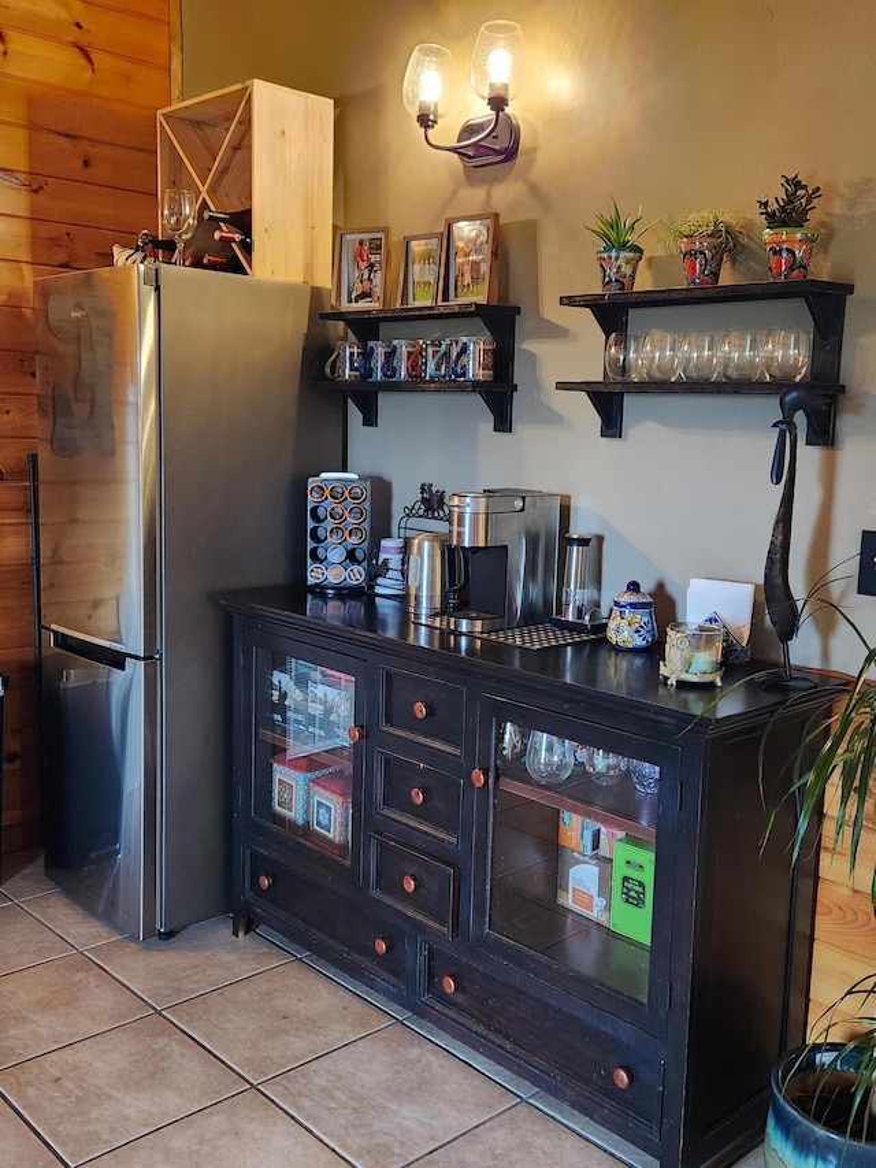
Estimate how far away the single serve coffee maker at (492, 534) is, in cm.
260.7
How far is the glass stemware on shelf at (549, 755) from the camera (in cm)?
221.5
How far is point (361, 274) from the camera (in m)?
3.08
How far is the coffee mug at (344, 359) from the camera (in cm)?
306.1
